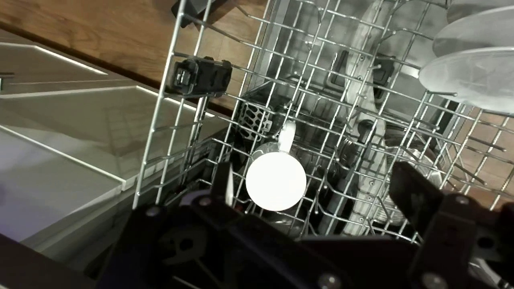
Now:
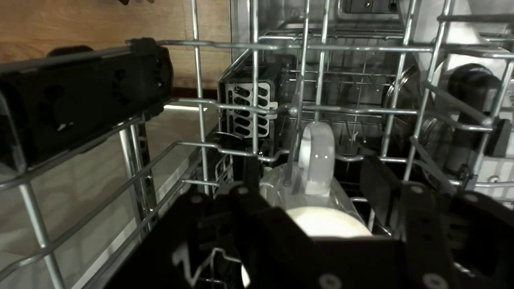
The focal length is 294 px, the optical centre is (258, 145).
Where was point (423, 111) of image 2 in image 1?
[342, 134]
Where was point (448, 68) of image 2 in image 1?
[359, 118]
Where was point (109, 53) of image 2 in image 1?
[216, 63]
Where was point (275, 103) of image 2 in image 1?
[270, 122]
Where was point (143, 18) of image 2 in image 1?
[190, 40]
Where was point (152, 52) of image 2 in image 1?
[227, 68]
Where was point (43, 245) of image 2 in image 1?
[176, 125]
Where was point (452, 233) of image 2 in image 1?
on the gripper
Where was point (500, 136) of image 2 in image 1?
[367, 149]
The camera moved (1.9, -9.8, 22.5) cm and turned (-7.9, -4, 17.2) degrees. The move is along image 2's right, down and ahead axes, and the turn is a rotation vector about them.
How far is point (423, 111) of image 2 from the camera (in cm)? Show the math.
Match in image 1: (342, 134)
Lens distortion: small
Without the rotation = (342, 134) rotated by (7.9, 4, -17.2) degrees = (353, 64)
Disparity in x = 353 - 423 = -70 px
Pixels from centre = 353 - 258 = 95 px
Depth = (focal length * move right - pixels from centre * move ahead) / disparity = (294 * 1.9 - 95 * 22.5) / (-70) = (558.6 - 2137.5) / (-70) = -1578.9 / (-70) = 22.6 cm
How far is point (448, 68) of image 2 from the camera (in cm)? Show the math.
Match in image 1: (359, 118)
Lens distortion: small
Without the rotation = (359, 118) rotated by (7.9, 4, -17.2) degrees = (366, 42)
Disparity in x = 366 - 448 = -82 px
Pixels from centre = 366 - 258 = 108 px
Depth = (focal length * move right - pixels from centre * move ahead) / disparity = (294 * 1.9 - 108 * 22.5) / (-82) = (558.6 - 2430) / (-82) = -1871.4 / (-82) = 22.8 cm
